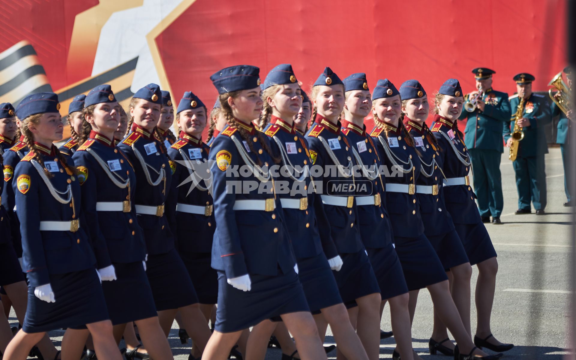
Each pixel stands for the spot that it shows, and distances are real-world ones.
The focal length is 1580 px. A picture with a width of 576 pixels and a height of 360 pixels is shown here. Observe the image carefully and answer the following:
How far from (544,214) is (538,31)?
19.3 meters

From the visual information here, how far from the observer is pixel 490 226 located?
827 inches

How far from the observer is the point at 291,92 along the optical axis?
28.5 feet

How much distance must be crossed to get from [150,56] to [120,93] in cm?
82

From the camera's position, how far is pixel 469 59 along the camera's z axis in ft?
82.0

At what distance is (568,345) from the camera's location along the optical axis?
4.18 metres

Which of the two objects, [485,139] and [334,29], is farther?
[334,29]

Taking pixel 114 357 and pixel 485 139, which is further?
pixel 485 139

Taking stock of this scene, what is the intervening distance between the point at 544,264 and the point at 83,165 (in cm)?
726

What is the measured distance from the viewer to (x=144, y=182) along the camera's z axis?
10.2 metres

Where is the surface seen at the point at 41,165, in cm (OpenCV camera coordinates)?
(-134, -8, 861)

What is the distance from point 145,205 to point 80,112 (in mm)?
2306

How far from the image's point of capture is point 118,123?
9937 millimetres

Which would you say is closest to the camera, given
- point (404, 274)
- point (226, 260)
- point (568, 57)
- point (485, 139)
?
point (568, 57)

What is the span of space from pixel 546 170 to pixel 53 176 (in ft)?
14.8

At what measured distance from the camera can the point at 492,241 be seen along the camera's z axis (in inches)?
737

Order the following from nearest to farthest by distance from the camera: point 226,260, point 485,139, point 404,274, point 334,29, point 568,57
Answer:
point 568,57
point 226,260
point 404,274
point 485,139
point 334,29

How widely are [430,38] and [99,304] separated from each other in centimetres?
1716

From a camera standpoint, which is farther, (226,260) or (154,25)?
(154,25)

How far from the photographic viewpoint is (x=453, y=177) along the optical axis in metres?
11.6

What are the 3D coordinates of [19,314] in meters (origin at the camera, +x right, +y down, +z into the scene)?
(-1.89, 0.94, 11.09)

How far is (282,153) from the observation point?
8453 mm

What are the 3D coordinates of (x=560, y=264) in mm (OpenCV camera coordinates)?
(2745, 855, 15906)
